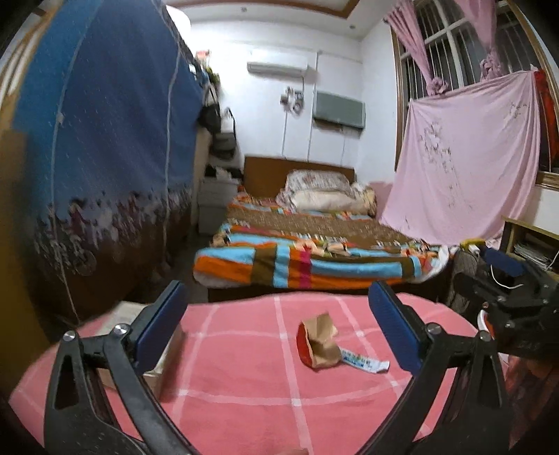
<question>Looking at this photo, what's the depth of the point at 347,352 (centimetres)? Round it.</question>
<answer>Around 22 centimetres.</answer>
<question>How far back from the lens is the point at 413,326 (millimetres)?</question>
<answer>The depth is 62 millimetres.</answer>
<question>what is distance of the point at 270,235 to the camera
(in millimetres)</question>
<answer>It's 1043 millimetres away.</answer>
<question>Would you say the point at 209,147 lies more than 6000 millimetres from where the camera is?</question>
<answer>No.</answer>
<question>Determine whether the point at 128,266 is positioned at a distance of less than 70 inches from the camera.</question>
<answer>Yes.</answer>
